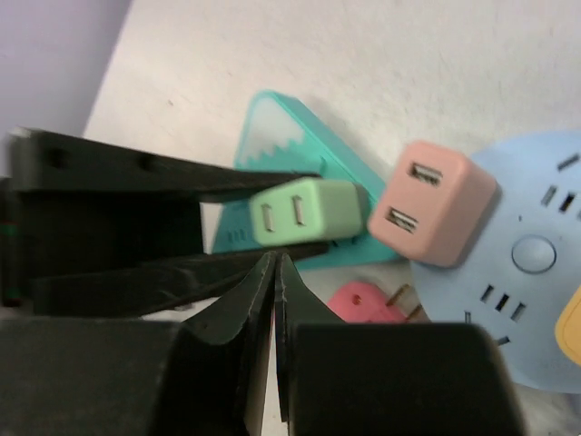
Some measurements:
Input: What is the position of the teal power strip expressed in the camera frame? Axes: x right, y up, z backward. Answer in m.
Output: (-0.003, 0.051, -0.212)
